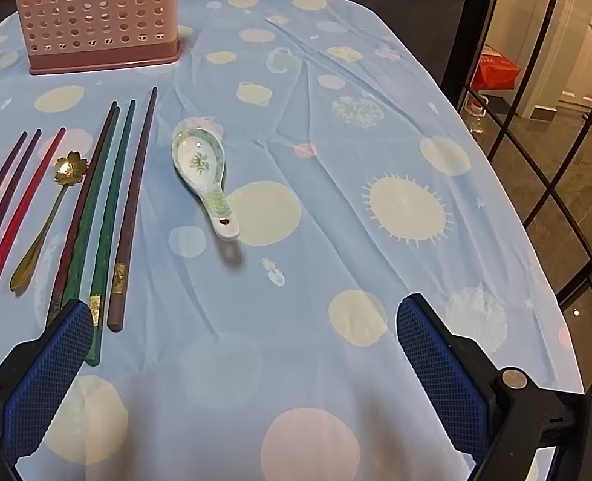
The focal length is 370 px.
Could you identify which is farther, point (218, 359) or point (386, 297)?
point (386, 297)

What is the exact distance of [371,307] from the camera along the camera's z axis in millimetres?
209

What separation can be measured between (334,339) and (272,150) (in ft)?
0.505

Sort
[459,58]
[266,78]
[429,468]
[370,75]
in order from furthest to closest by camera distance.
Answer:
[459,58] → [370,75] → [266,78] → [429,468]

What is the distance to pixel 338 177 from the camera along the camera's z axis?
27.2 cm

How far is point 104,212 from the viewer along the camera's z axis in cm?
21.8

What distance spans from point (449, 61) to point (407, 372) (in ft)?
3.631

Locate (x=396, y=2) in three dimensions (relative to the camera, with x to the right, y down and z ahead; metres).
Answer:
(0.289, -0.614, 0.823)

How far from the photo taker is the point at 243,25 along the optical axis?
1.452 feet

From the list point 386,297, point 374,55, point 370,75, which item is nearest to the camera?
point 386,297

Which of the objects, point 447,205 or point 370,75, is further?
point 370,75

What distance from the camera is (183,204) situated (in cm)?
23.5

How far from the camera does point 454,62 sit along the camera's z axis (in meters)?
1.008

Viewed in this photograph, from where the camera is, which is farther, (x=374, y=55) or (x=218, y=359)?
(x=374, y=55)

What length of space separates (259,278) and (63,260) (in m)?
0.118

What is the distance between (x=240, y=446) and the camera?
0.152 meters

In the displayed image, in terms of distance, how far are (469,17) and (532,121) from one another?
1.510m

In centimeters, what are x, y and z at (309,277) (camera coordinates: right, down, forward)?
(0.8, 2.1, 21.5)

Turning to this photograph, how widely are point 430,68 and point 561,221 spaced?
1.023 meters

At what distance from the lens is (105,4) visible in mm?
286

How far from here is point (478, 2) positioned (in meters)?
0.846

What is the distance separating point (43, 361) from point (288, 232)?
0.568 feet

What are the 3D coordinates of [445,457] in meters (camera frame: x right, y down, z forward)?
(0.078, 0.111, 0.157)
